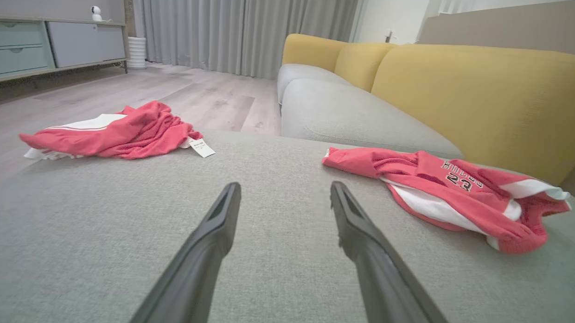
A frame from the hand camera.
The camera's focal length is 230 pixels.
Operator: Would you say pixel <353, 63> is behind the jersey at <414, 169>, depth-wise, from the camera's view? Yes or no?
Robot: yes
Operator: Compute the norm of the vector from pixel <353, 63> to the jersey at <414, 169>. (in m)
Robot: 2.03 m
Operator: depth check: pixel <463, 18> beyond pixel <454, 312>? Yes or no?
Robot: yes
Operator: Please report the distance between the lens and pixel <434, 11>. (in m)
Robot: 1.61 m
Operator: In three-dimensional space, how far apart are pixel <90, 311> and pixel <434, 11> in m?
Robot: 2.22 m
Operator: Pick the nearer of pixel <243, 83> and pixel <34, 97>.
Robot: pixel <34, 97>
